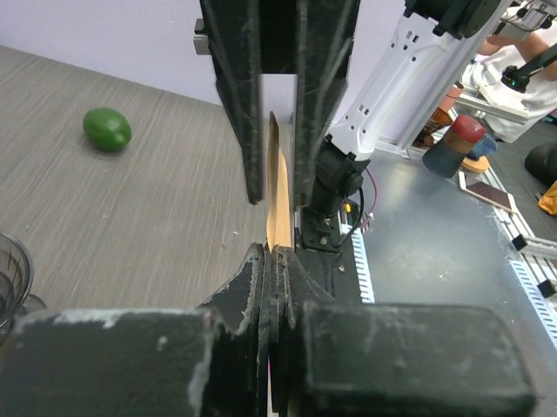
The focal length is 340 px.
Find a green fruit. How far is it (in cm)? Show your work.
Position in the image: (107, 129)
Edges: (107, 108), (107, 150)
Apparent size = 150 − 108 = 42 px
Actual size ≈ 7.0 cm
Depth = focal length × actual size / apparent size = 340 × 7.0 / 42 = 56.7 cm
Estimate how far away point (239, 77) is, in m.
0.121
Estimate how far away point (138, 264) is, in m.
0.456
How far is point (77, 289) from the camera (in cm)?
41.1
